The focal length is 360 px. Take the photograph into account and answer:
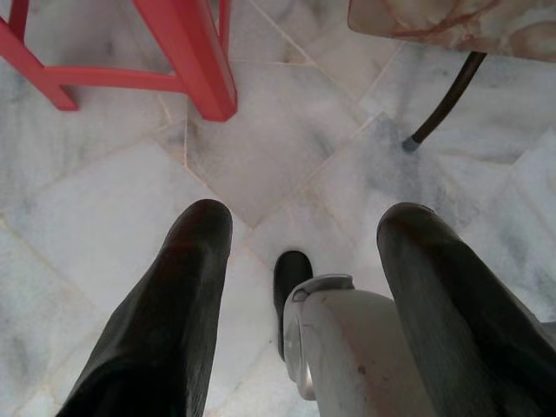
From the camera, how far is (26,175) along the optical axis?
0.64m

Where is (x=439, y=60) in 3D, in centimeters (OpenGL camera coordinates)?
(31.4, 28.9, -68.2)

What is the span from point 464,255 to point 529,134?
77.1 centimetres

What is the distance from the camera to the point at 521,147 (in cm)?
67.6

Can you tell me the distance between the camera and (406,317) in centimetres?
8.6

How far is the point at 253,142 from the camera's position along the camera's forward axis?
0.66m

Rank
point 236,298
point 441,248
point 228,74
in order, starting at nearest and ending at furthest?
point 441,248 → point 228,74 → point 236,298

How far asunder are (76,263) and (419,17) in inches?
25.50

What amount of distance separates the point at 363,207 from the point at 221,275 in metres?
0.59

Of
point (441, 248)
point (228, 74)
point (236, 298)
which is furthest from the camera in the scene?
point (236, 298)

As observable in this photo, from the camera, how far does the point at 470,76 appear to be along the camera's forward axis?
0.52 meters

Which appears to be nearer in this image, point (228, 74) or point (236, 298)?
point (228, 74)

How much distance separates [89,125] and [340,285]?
58.2 centimetres

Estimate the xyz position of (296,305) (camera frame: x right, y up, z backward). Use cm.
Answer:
(1.6, -8.6, -31.1)

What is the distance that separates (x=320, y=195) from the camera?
0.65 m

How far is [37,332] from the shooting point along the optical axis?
617 mm

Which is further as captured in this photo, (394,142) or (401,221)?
(394,142)

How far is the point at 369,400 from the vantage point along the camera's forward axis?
11.5cm

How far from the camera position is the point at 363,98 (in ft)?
2.21

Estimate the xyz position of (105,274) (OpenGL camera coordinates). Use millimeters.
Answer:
(-309, -119, -628)

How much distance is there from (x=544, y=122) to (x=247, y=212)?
23.87 inches

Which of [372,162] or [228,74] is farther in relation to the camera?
[372,162]

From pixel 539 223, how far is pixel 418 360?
0.75m
